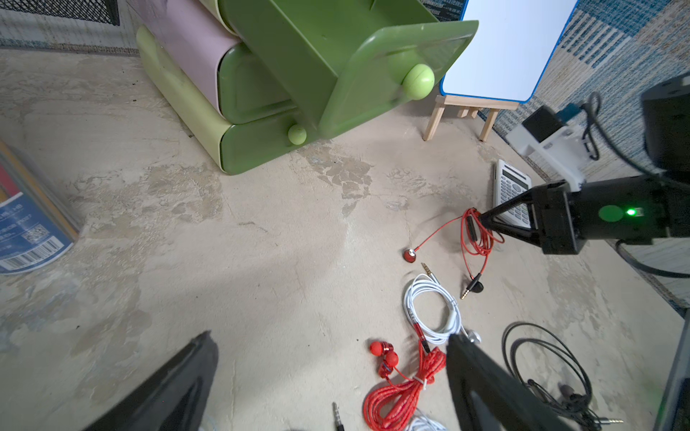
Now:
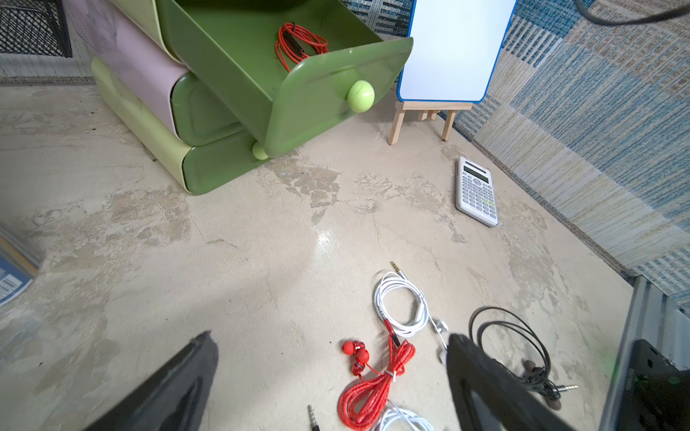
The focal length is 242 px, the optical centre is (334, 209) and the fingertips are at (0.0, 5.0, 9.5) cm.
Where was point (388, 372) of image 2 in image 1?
[418, 379]
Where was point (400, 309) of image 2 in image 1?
[431, 314]
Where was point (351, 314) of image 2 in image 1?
[379, 313]
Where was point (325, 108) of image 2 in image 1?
[383, 90]
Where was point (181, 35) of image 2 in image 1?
[240, 2]
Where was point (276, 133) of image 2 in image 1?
[332, 112]
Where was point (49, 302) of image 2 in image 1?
[87, 267]
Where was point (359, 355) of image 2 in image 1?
[387, 357]
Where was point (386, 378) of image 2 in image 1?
[415, 385]
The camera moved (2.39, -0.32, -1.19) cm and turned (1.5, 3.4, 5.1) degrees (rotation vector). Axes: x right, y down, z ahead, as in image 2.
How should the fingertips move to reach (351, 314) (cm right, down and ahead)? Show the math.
Match in image 1: (379, 313)
Lens distortion: small
Without the rotation = (379, 313) rotated by (-1.5, -3.4, -5.1) degrees = (374, 316)
Shift in x = 374 - 351 = 23 px
Pixels from centre = 374 - 334 = 40 px
Depth = (focal length * move right - pixels from centre * move ahead) / shift = (242 * 2.39 - 40 * (-1.19)) / 23 = (578.38 - (-47.6)) / 23 = 625.98 / 23 = 27.2 cm
Right of the camera ≈ 1.9 cm
Down from the camera ≈ 11.1 cm
From the fingertips = (right, down, depth) - fingertips = (1.9, 11.1, 27.2) - (0.0, 5.0, 9.5) = (1.9, 6.1, 17.7) cm
Would the fingertips close on that exact spot? no
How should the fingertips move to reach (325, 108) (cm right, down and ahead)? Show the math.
Match in image 1: (383, 90)
Lens distortion: small
Without the rotation = (383, 90) rotated by (-1.5, -3.4, -5.1) degrees = (357, 96)
Shift in x = 357 - 325 = 32 px
Pixels from centre = 357 - 334 = 23 px
Depth = (focal length * move right - pixels from centre * move ahead) / shift = (242 * 2.39 - 23 * (-1.19)) / 32 = (578.38 - (-27.37)) / 32 = 605.75 / 32 = 18.9 cm
Right of the camera ≈ -0.7 cm
Down from the camera ≈ -7.4 cm
From the fingertips = (right, down, depth) - fingertips = (-0.7, -7.4, 18.9) - (0.0, 5.0, 9.5) = (-0.7, -12.4, 9.4) cm
Would the fingertips close on that exact spot? no
